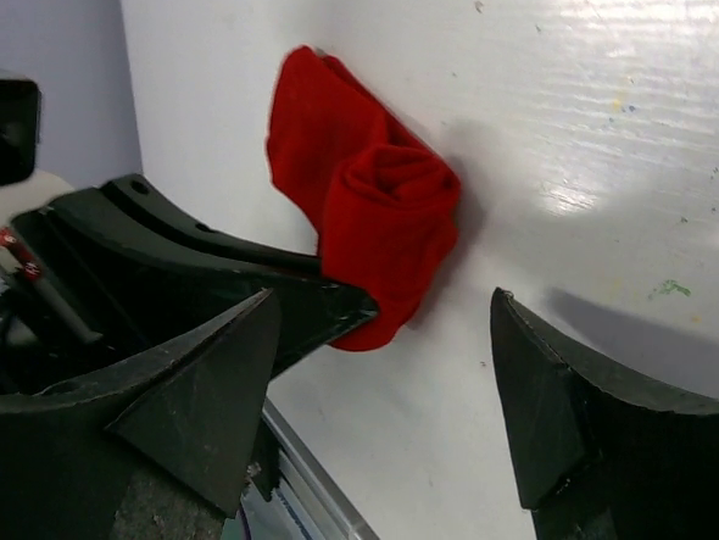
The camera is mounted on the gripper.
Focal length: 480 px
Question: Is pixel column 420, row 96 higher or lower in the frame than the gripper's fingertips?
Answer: Higher.

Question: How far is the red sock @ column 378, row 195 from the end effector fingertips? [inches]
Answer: Approximately 1.5 inches.

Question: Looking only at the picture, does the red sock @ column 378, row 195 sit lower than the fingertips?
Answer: No.

